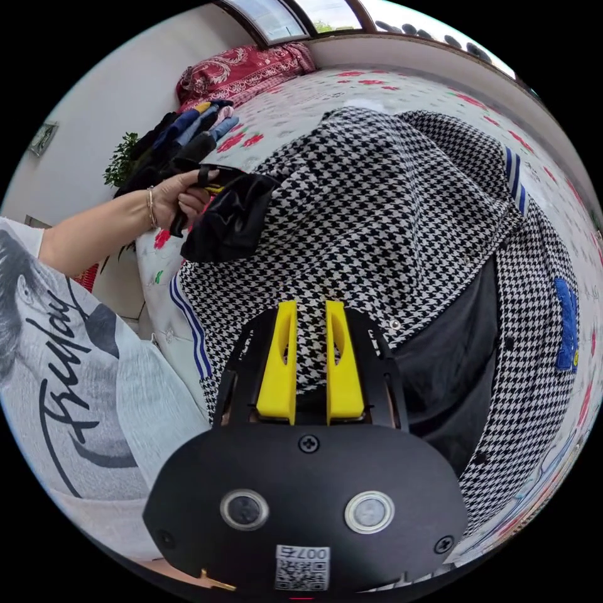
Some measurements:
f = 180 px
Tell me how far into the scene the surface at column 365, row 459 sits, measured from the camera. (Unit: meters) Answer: 0.038 m
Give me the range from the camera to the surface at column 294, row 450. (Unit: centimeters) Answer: 4.2 cm
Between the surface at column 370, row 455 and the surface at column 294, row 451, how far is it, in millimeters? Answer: 23 mm
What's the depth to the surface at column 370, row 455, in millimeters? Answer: 39 mm
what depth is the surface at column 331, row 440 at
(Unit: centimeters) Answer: 4.4 cm
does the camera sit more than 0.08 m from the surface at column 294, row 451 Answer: no
